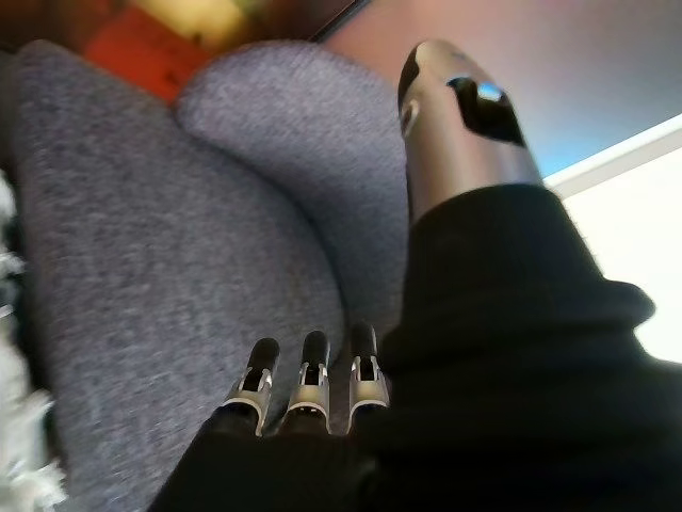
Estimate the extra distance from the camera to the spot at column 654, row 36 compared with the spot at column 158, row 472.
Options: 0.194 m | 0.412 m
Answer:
0.412 m
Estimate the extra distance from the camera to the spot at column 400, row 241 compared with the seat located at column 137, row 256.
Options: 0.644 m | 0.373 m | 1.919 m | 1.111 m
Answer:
0.373 m
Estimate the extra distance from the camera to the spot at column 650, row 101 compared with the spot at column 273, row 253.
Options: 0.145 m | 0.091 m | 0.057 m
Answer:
0.145 m
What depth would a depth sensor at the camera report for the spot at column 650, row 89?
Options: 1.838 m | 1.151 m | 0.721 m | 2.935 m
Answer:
0.721 m
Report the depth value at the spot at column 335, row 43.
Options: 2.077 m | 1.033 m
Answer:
1.033 m
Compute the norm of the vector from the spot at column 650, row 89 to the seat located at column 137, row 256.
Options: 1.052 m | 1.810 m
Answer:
1.052 m
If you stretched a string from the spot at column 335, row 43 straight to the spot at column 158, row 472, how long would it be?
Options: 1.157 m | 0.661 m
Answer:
1.157 m
